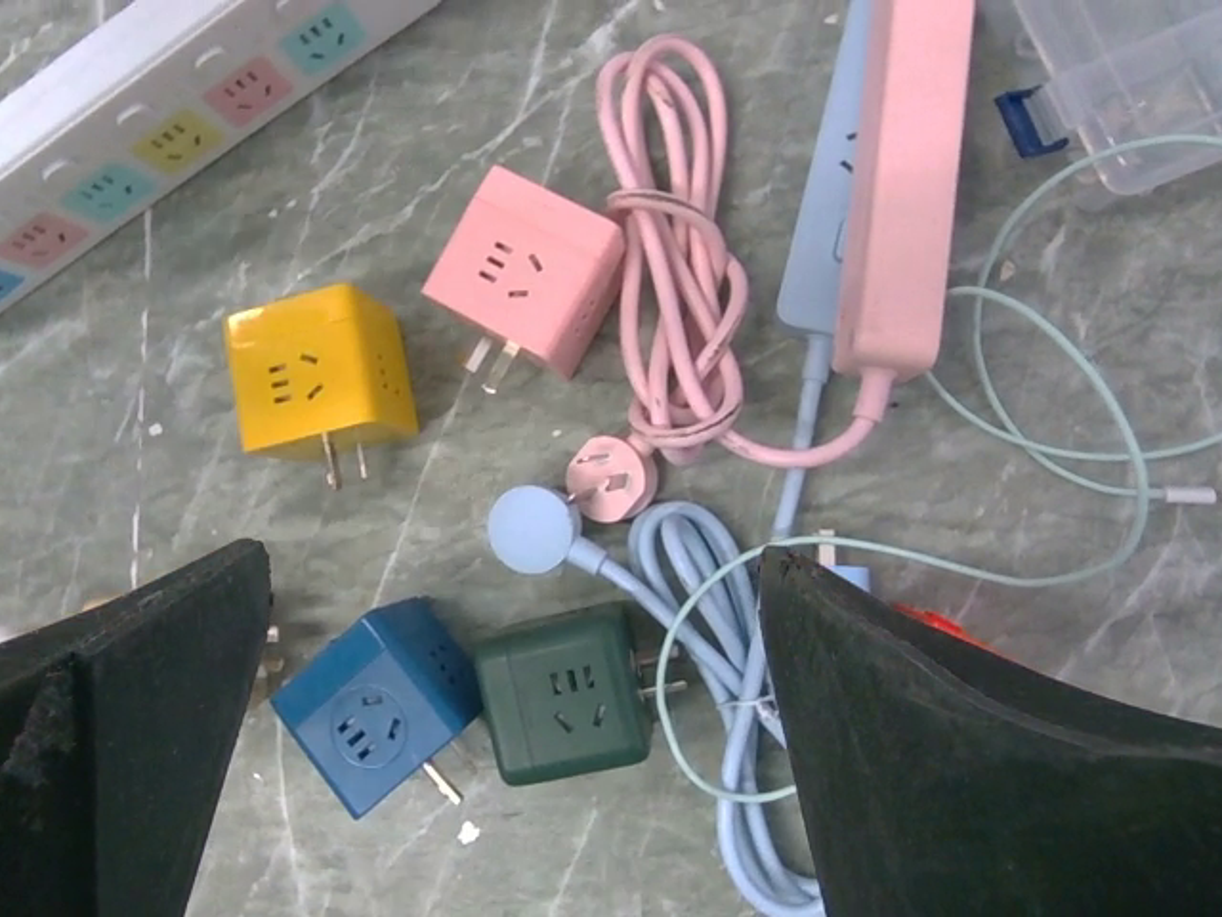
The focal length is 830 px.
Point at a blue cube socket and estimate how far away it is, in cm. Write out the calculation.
Pixel: (377, 705)
Endpoints: (335, 641), (431, 758)
Size in pixels = sqrt((431 - 335)^2 + (758 - 641)^2) = 151 px
Real size ≈ 5.8 cm
Distance from the camera = focal length * real size / size in pixels = 830 * 5.8 / 151 = 31.9 cm
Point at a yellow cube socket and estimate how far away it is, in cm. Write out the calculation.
Pixel: (316, 344)
Endpoints: (300, 294), (337, 462)
Size in pixels = sqrt((337 - 300)^2 + (462 - 294)^2) = 172 px
Real size ≈ 7.2 cm
Distance from the camera = focal length * real size / size in pixels = 830 * 7.2 / 172 = 34.7 cm
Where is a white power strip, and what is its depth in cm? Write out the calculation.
Pixel: (191, 67)
Endpoints: (67, 52), (167, 194)
Size in pixels = sqrt((167 - 67)^2 + (194 - 52)^2) = 174 px
Real size ≈ 8.0 cm
Distance from the camera = focal length * real size / size in pixels = 830 * 8.0 / 174 = 38.2 cm
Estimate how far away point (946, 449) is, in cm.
34.2
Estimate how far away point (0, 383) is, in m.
0.43
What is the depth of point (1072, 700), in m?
0.08
